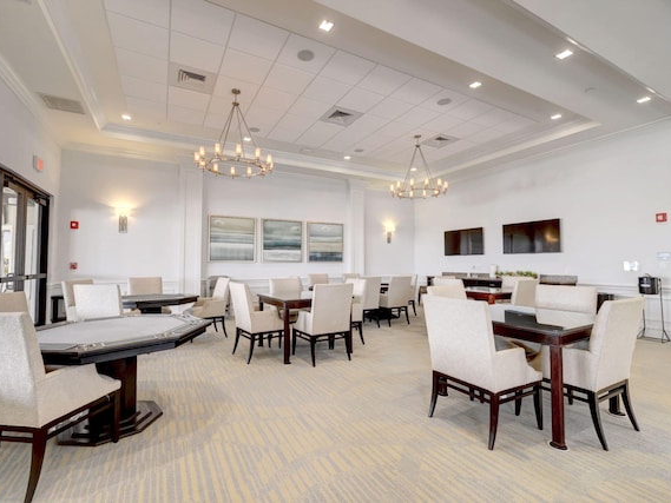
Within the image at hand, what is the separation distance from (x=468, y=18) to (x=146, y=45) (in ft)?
11.0

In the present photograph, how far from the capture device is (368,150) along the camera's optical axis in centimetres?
734

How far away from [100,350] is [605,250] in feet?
25.0

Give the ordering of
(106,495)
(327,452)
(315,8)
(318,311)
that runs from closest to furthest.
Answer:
(106,495) < (327,452) < (315,8) < (318,311)

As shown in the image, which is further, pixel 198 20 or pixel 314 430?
pixel 198 20

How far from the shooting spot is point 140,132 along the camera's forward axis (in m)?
6.10

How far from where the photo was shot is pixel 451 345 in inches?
101

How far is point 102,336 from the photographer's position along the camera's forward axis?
2348 mm

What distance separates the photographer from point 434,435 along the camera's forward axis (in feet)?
8.15

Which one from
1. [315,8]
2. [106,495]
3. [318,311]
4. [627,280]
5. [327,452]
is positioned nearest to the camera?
[106,495]

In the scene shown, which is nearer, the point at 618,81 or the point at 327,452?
the point at 327,452

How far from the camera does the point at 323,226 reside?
892cm

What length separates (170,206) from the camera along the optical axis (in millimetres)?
7202

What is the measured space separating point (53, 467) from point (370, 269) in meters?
8.20

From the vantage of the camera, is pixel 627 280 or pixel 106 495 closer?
pixel 106 495

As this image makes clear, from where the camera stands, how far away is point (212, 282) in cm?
727

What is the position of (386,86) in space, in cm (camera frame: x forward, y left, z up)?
(472, -68, 224)

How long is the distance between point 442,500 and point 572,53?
4.51 m

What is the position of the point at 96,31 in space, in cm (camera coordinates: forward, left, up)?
(350, 248, 228)

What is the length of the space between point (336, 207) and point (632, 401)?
7.01 m

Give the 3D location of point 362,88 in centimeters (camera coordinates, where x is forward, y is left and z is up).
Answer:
(479, -37, 224)

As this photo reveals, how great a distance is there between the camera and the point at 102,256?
6.60 m

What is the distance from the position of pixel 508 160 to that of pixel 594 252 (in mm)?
2528
